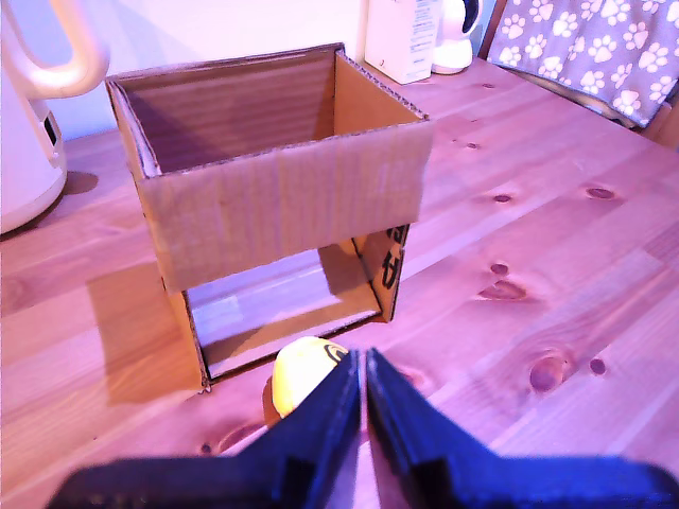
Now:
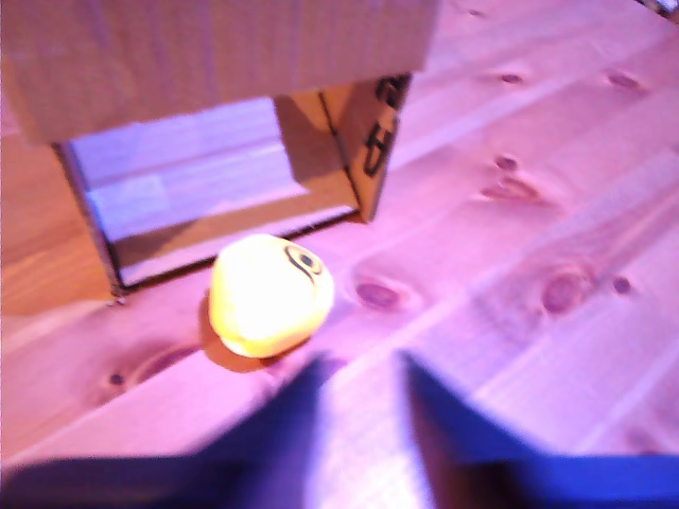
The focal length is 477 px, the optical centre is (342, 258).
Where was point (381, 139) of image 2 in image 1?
[392, 263]
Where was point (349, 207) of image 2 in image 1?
[373, 311]
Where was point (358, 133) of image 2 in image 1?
[376, 257]
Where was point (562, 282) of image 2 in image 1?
[547, 365]
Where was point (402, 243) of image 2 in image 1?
[416, 337]
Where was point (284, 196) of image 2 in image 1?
[324, 306]
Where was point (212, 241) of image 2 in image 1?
[272, 342]
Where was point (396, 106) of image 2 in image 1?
[400, 242]
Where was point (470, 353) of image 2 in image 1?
[472, 425]
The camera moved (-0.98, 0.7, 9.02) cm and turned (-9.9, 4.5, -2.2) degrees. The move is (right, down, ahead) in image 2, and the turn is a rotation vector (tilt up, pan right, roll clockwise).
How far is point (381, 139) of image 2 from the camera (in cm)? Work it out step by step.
Same point in image 1: (392, 263)
Lens distortion: small
With the camera's turn undone = (392, 263) rotated by (9.9, -4.5, 2.2) degrees = (356, 181)
Parallax in y = 181 - 139 = 42 px
Pixels from centre = 181 - 258 = -77 px
Depth = (focal length * move down - pixels from centre * move ahead) / parallax = (477 * 0.7 - (-77) * 9.02) / 42 = (333.9 - (-694.54)) / 42 = 1028.44 / 42 = 24.5 cm
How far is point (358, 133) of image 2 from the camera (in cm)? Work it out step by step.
Same point in image 1: (376, 257)
Lens distortion: small
With the camera's turn undone = (376, 257) rotated by (9.9, -4.5, 2.2) degrees = (340, 174)
Parallax in y = 174 - 133 = 41 px
Pixels from centre = 174 - 258 = -84 px
Depth = (focal length * move down - pixels from centre * move ahead) / parallax = (477 * 0.7 - (-84) * 9.02) / 41 = (333.9 - (-757.68)) / 41 = 1091.58 / 41 = 26.6 cm
